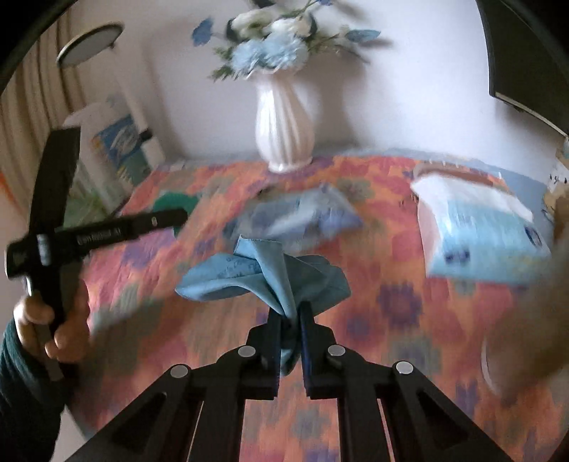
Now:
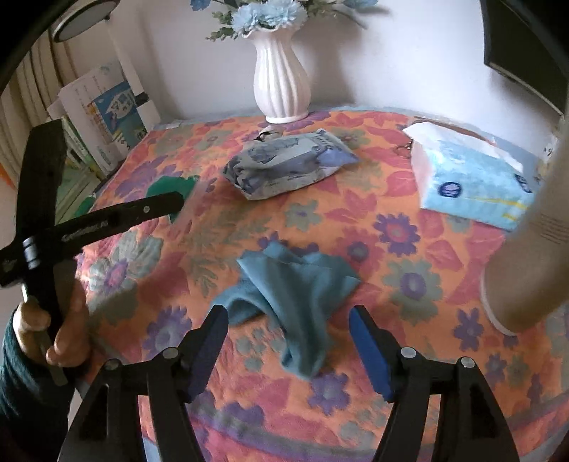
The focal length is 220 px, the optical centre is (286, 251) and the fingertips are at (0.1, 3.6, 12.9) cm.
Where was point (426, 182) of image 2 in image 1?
[433, 249]
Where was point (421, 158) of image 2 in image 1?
[429, 220]
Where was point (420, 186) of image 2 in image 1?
[426, 250]
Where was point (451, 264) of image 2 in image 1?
[454, 337]
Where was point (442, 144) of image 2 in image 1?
[451, 205]
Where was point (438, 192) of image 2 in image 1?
[445, 260]
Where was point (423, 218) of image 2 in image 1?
[428, 286]
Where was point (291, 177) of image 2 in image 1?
[292, 242]
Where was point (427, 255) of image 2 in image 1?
[430, 329]
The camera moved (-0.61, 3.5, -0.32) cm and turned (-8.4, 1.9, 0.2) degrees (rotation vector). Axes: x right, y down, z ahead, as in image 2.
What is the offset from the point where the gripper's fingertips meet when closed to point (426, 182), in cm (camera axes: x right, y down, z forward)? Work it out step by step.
In image 1: (433, 249)
Lens distortion: too large to triangulate
Depth ~ 15.2 cm
Right of the camera ~ 11.8 cm
Down from the camera ~ -5.9 cm
From the fingertips = (right, down, depth) - fingertips = (11.8, -5.9, 15.2) - (0.1, 3.6, 12.9) = (11.7, -9.5, 2.3) cm
Between the fingers? no
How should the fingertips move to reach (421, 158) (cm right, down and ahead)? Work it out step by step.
In image 1: (429, 220)
Lens distortion: too large to triangulate
Depth ~ 16.2 cm
Right of the camera ~ 12.5 cm
Down from the camera ~ -8.6 cm
From the fingertips = (right, down, depth) - fingertips = (12.5, -8.6, 16.2) - (0.1, 3.6, 12.9) = (12.4, -12.2, 3.3) cm
Between the fingers? no
